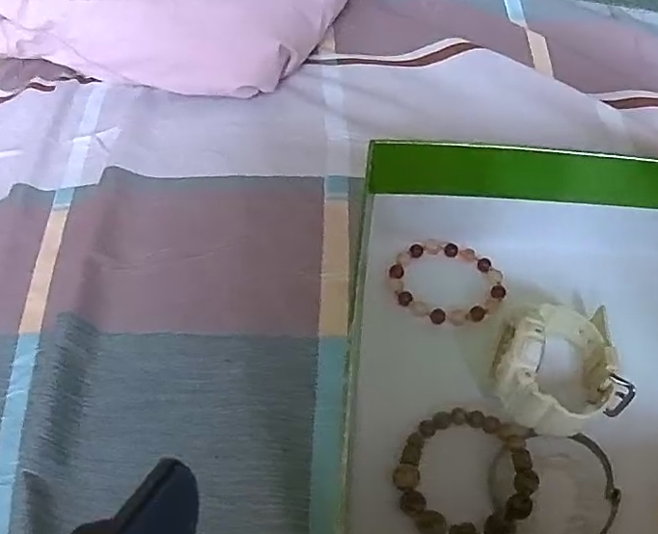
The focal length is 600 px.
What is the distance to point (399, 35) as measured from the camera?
1.615 ft

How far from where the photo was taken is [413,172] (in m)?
0.292

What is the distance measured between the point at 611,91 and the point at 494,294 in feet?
0.807

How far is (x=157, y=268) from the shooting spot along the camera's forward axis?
33.5 centimetres

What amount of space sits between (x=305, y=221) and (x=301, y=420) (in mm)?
128

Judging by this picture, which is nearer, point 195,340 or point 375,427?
point 375,427

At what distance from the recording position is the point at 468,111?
0.417 m

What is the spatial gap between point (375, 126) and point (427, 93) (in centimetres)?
5.8

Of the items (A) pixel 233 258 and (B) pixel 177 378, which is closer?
(B) pixel 177 378

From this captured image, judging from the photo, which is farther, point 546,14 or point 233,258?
point 546,14

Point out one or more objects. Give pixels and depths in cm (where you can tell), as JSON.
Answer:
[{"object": "thin clear bangle", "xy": [566, 493]}, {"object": "brown bead bracelet", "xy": [460, 486]}, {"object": "white watch", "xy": [557, 362], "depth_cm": 27.3}, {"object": "striped bed sheet", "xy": [147, 280], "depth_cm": 32.9}, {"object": "green box", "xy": [589, 183], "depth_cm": 28.3}]

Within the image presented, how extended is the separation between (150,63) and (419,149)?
23.4 centimetres

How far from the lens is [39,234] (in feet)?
1.187

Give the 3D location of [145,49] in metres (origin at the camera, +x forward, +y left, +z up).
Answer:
(0.397, 0.138, 0.156)

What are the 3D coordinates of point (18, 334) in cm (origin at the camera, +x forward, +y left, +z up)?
(31.1, 18.2, -3.6)

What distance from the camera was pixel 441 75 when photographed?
1.465ft

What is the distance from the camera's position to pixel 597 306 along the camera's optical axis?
29.3cm

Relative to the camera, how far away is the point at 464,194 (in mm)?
299
